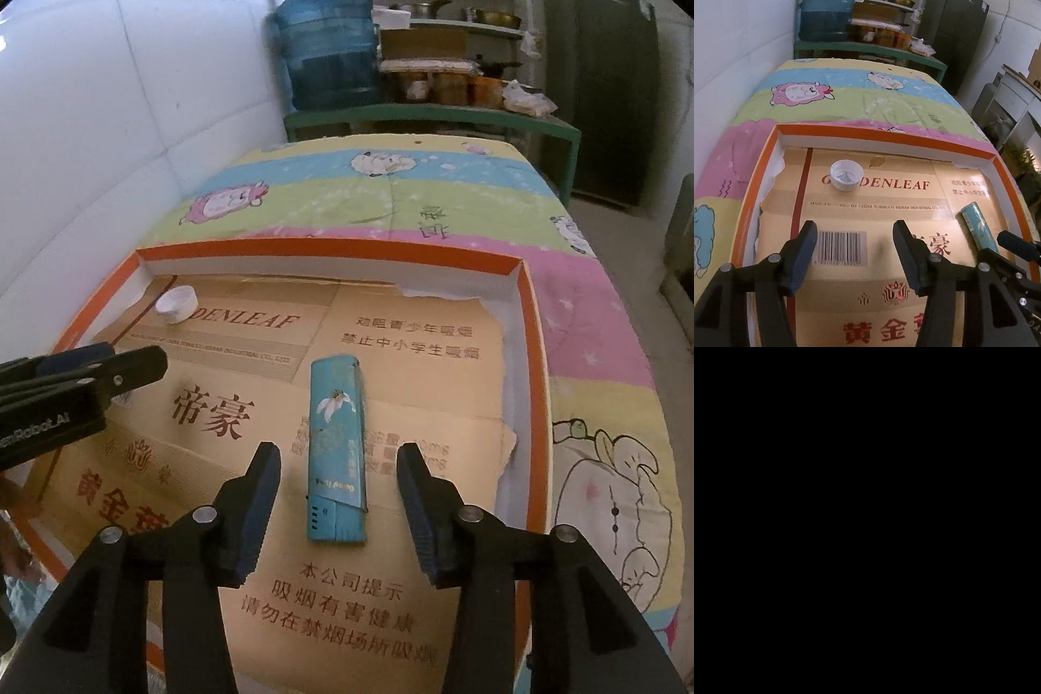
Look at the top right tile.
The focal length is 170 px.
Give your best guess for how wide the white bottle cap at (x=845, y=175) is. 30 mm
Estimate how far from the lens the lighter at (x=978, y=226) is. 139 mm
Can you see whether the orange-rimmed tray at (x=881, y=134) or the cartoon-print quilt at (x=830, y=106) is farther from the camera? The cartoon-print quilt
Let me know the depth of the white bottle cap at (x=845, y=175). 159 mm
